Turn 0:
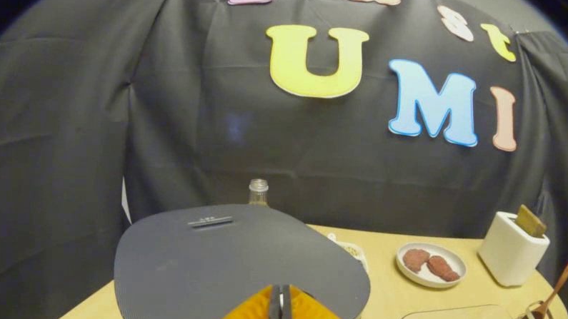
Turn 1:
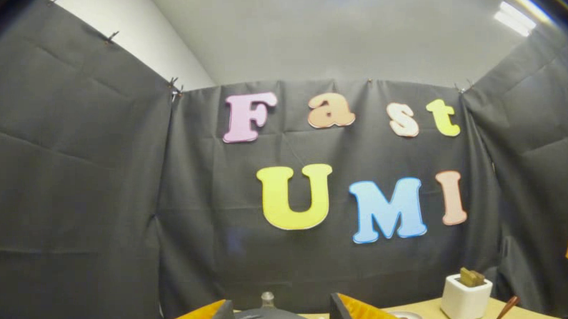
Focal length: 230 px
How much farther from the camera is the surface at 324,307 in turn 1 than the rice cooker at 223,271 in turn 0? 64.2 cm
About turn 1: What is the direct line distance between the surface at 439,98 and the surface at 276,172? approx. 118.1 cm
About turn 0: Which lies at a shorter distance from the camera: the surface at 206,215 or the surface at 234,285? the surface at 234,285
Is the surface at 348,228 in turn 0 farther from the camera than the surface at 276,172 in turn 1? no
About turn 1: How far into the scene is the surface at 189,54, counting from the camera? approx. 239.0 cm
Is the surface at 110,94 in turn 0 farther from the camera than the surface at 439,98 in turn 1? no
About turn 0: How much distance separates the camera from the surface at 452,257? approx. 43.7 cm
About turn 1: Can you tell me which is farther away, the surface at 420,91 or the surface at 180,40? the surface at 180,40
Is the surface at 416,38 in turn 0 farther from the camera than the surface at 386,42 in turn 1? no
